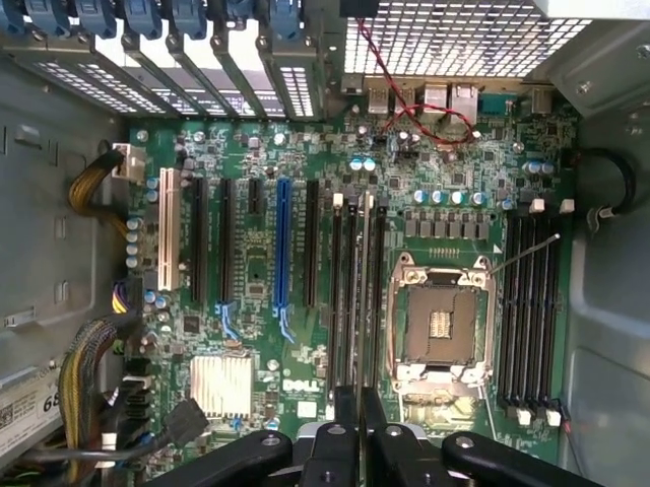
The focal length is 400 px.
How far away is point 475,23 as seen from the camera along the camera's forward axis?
180 millimetres

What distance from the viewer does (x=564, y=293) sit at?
287mm

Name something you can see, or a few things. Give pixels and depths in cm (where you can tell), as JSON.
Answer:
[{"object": "empty processor socket", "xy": [442, 320], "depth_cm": 29.1}, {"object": "ram", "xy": [363, 305]}]

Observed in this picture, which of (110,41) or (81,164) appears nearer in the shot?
(110,41)

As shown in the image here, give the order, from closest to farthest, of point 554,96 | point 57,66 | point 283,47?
point 283,47
point 57,66
point 554,96

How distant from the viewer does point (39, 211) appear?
216 millimetres

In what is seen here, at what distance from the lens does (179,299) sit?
11.68 inches

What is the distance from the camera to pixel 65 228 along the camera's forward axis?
238 millimetres

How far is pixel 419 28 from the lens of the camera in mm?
188

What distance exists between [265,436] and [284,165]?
0.22 meters

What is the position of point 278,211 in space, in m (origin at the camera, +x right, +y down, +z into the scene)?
(-0.032, -0.026, 0.283)

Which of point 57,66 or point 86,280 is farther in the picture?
point 86,280

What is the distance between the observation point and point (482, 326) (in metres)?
0.29

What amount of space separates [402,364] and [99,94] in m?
0.27

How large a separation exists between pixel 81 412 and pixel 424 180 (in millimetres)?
259

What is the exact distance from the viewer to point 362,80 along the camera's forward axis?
0.26 metres

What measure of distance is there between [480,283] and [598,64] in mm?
149

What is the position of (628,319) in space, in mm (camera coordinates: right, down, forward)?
(178, 42, 232)
